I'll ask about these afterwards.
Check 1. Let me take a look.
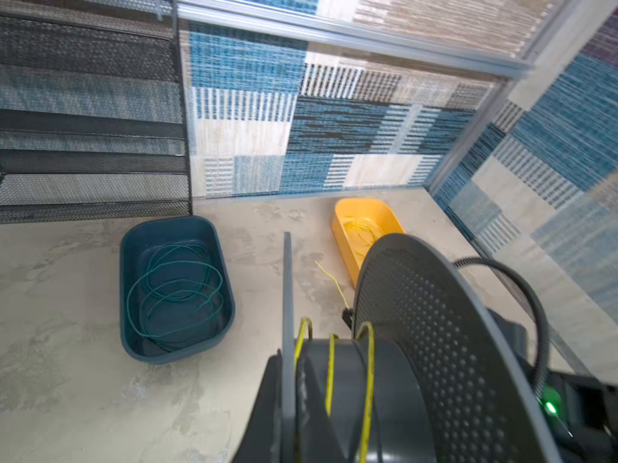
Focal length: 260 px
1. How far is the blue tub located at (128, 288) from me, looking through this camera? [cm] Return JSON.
{"value_cm": 41.3}
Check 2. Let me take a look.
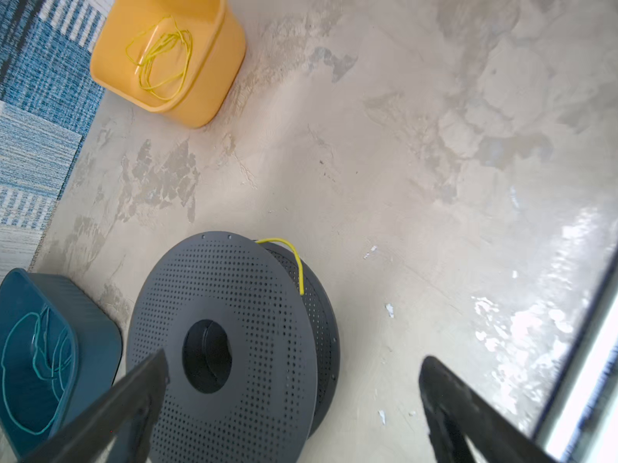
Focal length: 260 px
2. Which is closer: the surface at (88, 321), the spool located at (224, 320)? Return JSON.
{"value": "spool located at (224, 320)"}
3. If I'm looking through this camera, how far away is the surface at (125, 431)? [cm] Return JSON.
{"value_cm": 7.5}
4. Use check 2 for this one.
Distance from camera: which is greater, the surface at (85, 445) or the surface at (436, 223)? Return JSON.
{"value": "surface at (436, 223)"}
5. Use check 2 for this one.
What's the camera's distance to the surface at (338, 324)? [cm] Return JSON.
{"value_cm": 24.7}
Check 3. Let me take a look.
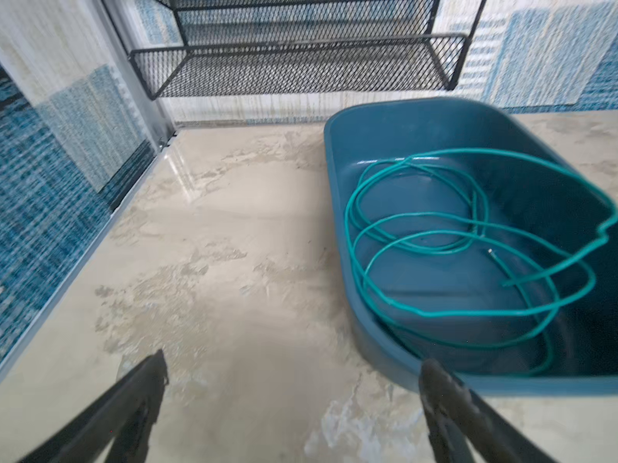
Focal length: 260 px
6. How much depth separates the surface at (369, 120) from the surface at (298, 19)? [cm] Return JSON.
{"value_cm": 5.4}
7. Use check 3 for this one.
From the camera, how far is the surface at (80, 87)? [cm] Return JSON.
{"value_cm": 29.9}
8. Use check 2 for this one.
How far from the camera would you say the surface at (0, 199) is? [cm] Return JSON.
{"value_cm": 42.4}
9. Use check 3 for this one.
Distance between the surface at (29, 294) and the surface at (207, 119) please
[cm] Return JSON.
{"value_cm": 31.1}
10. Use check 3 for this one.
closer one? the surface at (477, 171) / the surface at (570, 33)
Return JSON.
{"value": "surface at (477, 171)"}
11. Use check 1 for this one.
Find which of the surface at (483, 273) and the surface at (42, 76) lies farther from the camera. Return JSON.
{"value": "surface at (483, 273)"}
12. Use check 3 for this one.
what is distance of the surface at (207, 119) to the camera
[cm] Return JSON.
{"value_cm": 41.3}
